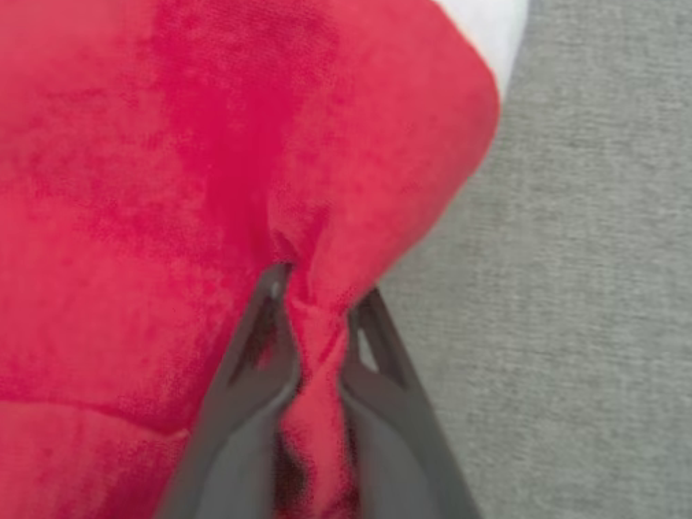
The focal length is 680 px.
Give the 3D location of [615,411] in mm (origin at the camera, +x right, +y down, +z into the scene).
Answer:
(52, 30, 137)

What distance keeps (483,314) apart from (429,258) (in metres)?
0.016

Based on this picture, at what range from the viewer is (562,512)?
0.428ft

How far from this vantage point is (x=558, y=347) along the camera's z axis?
0.463 ft

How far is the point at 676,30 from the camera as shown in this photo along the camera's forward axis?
172mm

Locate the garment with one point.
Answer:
[3, 189]

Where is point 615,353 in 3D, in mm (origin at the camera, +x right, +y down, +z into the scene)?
(54, 19, 141)

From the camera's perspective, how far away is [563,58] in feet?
0.550

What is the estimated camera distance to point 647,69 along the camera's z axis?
16.7 cm

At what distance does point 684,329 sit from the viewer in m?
0.143

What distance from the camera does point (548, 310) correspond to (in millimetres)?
144

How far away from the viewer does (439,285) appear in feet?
0.476

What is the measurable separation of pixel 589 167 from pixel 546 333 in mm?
41

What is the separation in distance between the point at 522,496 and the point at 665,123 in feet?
0.300
